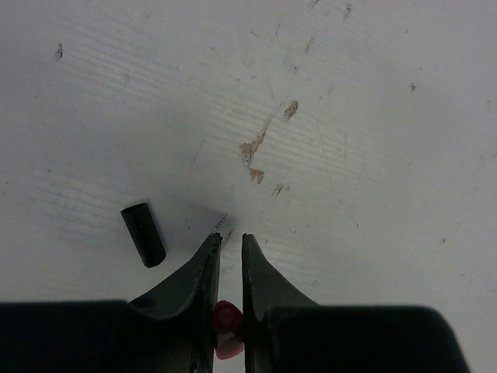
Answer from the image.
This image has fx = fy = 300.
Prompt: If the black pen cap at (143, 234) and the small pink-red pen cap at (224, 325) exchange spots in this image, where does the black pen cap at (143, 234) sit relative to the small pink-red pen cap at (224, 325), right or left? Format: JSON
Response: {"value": "right"}

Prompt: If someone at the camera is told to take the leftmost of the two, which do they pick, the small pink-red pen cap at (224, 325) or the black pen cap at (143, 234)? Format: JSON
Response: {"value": "the black pen cap"}

